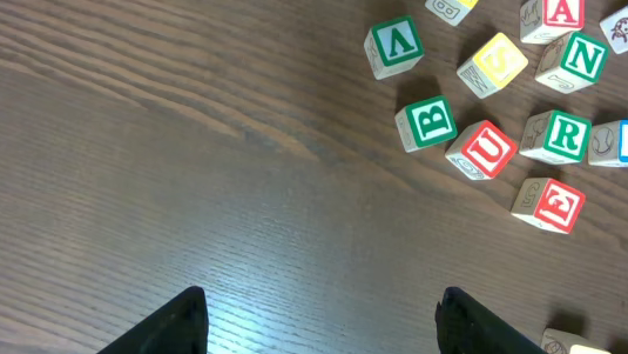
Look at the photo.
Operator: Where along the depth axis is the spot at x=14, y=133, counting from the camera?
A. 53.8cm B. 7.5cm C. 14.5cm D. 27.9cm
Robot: D
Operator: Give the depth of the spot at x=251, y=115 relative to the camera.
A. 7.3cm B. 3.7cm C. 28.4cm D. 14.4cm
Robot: C
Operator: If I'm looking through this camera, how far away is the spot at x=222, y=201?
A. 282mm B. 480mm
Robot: A
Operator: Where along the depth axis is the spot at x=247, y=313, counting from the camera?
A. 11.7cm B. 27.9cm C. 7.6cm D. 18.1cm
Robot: B
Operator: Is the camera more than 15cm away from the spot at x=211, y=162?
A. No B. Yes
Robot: B
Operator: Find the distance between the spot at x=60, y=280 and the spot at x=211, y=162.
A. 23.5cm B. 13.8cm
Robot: B
